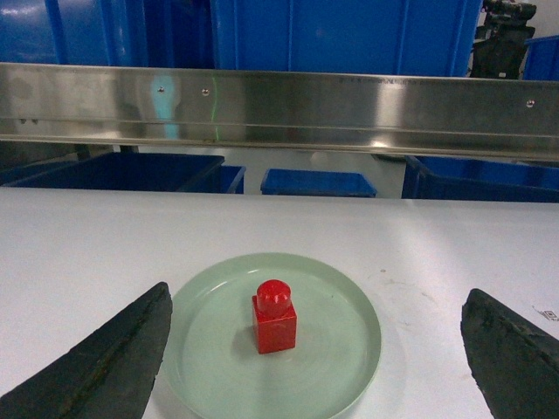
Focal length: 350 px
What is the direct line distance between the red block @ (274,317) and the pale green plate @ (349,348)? approximately 7.5 cm
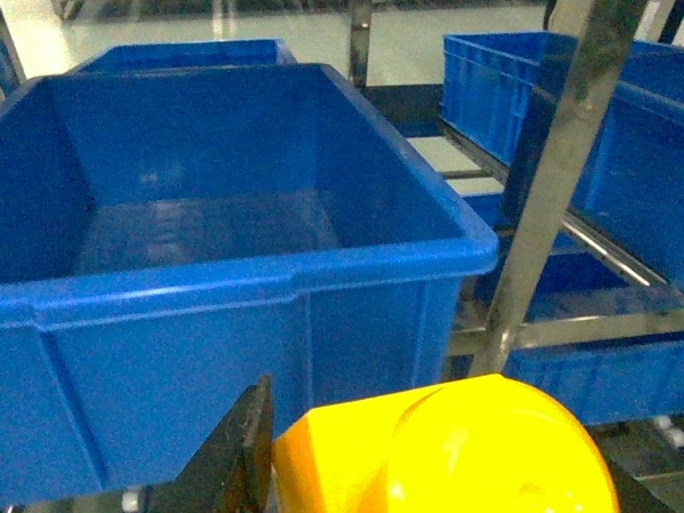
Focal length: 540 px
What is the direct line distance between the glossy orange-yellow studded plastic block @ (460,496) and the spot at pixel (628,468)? approximately 101.3 cm
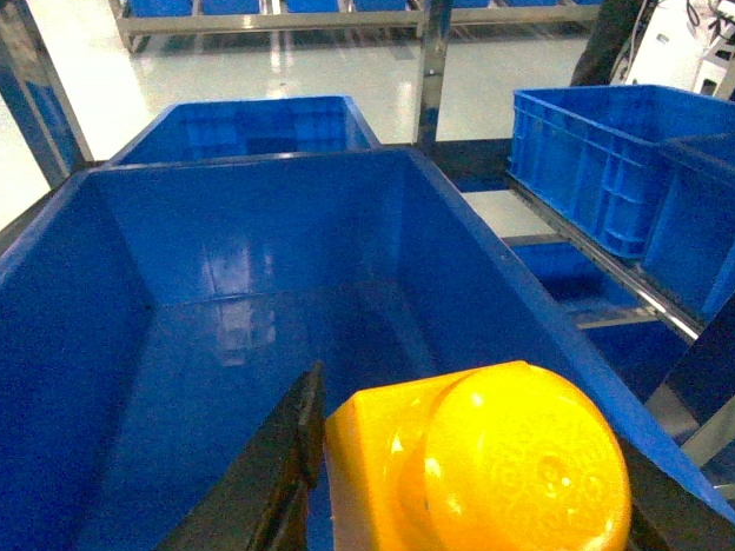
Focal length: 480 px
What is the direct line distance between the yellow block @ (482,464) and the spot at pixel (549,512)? approximately 1.5 cm
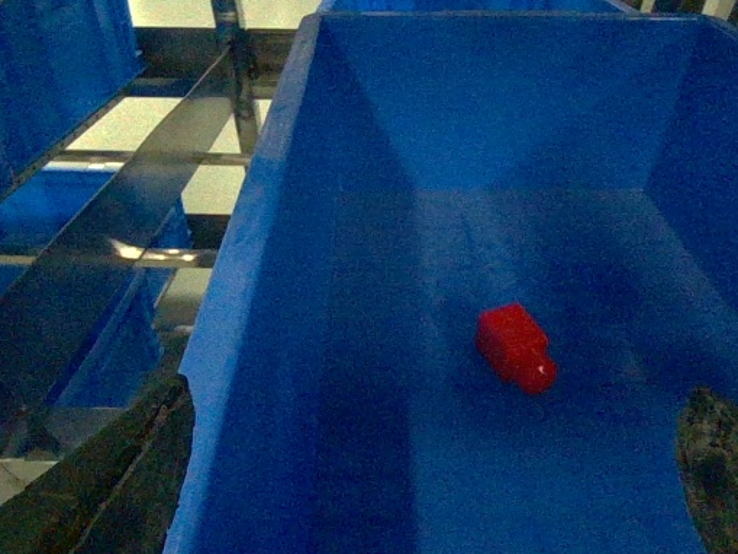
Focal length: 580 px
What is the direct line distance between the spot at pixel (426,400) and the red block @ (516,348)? approximately 6.7 cm
